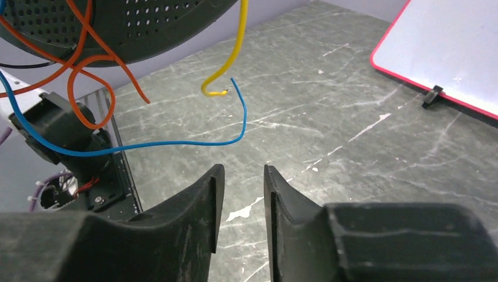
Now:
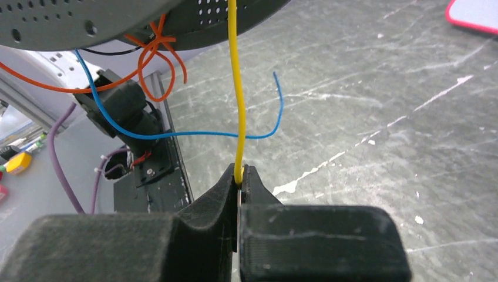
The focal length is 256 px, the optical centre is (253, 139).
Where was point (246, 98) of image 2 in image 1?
[201, 124]
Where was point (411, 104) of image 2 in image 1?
[346, 135]
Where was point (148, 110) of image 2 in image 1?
[95, 132]
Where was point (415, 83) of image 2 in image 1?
[348, 117]
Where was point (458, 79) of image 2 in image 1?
[380, 116]
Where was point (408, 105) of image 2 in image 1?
[343, 136]
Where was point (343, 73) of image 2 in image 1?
[290, 104]
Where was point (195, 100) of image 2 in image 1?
[147, 122]
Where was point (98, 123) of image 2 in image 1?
[38, 148]
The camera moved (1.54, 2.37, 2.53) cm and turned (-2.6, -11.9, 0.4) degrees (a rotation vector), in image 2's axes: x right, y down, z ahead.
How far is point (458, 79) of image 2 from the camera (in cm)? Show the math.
In image 1: (380, 116)
Lens distortion: small
Corrected for the turn = (380, 116) rotated by (2.6, 11.9, -0.4) degrees = (456, 99)
Disparity in y = 99 - 79 = 20 px
Pixels from centre = 99 - 139 = -40 px
Depth = (focal length × move down - pixels from centre × move ahead) / disparity = (256 × 2.37 - (-40) × 2.53) / 20 = (606.72 - (-101.2)) / 20 = 707.92 / 20 = 35.4 cm
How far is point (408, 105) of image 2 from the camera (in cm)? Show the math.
In image 1: (343, 136)
Lens distortion: small
Corrected for the turn = (343, 136) rotated by (2.6, 11.9, -0.4) degrees = (409, 123)
Disparity in y = 123 - 105 = 18 px
Pixels from centre = 123 - 139 = -16 px
Depth = (focal length × move down - pixels from centre × move ahead) / disparity = (256 × 2.37 - (-16) × 2.53) / 18 = (606.72 - (-40.48)) / 18 = 647.2 / 18 = 36.0 cm
